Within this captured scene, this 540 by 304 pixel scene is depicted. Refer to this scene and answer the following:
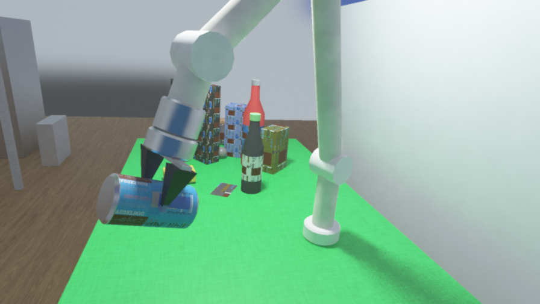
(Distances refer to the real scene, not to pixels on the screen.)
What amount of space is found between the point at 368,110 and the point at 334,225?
58.3cm

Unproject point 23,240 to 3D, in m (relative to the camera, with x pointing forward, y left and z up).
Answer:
(1.993, 1.573, -0.568)

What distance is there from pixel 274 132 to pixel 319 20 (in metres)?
0.520

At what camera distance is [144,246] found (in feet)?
2.112

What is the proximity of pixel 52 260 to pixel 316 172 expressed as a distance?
1.910 metres

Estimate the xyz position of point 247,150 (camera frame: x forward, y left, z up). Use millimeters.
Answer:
(868, 63, 4)

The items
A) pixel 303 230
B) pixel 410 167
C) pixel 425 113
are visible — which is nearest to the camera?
pixel 303 230

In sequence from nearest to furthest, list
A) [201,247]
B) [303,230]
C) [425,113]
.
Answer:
[201,247], [303,230], [425,113]

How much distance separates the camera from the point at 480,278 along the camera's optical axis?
2.346 feet

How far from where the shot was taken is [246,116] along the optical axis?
1.054 metres

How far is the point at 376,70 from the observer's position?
1.096m

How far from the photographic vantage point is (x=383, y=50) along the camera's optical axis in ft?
3.472

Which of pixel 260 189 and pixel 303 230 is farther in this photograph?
pixel 260 189

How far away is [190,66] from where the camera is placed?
0.397 meters

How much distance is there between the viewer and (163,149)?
40.5cm

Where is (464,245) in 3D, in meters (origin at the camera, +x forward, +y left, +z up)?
(0.754, -0.471, -0.225)

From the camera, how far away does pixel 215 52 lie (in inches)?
16.03

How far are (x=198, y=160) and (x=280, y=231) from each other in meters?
0.507

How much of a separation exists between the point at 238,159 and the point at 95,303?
727 mm

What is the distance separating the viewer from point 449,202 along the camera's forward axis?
798 mm

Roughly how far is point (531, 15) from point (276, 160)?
72.2 centimetres

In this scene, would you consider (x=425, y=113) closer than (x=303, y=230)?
No
